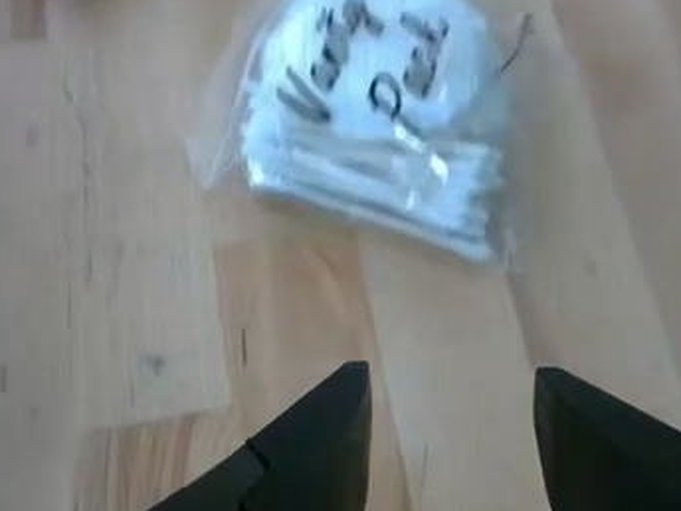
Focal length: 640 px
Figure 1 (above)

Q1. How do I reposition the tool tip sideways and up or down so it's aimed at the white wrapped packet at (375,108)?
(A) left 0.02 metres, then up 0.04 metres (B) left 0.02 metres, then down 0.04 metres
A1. A

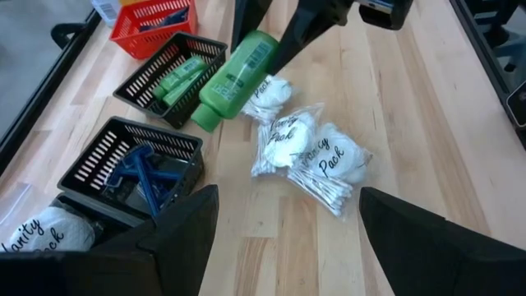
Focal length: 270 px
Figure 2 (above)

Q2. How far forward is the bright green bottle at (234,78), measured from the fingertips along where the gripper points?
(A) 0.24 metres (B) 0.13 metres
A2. B

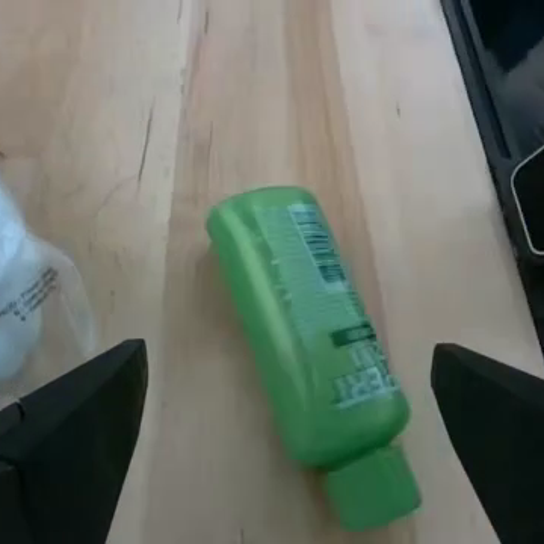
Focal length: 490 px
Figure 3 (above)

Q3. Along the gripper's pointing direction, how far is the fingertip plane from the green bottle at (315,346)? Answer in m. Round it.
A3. 0.02 metres

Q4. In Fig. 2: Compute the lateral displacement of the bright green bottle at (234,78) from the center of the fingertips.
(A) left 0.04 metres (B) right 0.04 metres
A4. A

